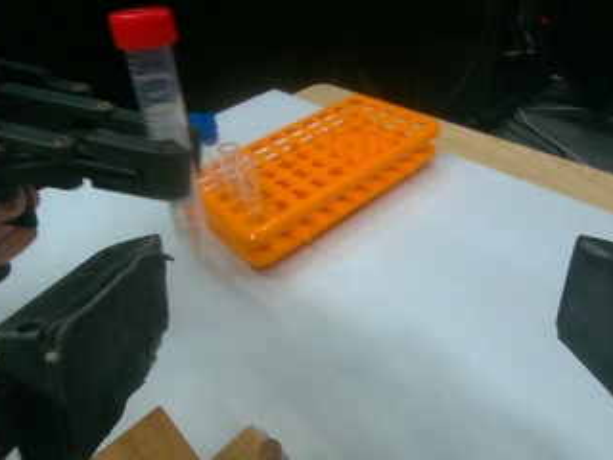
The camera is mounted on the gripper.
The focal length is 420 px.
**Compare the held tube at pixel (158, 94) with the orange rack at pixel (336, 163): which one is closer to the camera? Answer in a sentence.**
In the comparison between the held tube at pixel (158, 94) and the orange rack at pixel (336, 163), the closer to the camera is the held tube.

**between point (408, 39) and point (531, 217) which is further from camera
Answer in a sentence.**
Of point (408, 39) and point (531, 217), the one sitting further away is point (408, 39).

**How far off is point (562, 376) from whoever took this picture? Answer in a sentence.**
From the look of it, point (562, 376) is 25.1 cm from the camera.

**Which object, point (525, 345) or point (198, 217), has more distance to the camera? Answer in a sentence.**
Of point (525, 345) and point (198, 217), the camera is farther from point (525, 345).

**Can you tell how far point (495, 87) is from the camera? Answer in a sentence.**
Point (495, 87) appears at a camera distance of 156.4 cm.

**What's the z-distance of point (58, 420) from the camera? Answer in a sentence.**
Relative to the camera, point (58, 420) sits at a depth of 6.0 cm.

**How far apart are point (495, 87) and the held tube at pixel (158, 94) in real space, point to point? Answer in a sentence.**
The direct distance between point (495, 87) and the held tube at pixel (158, 94) works out to 168.4 cm.

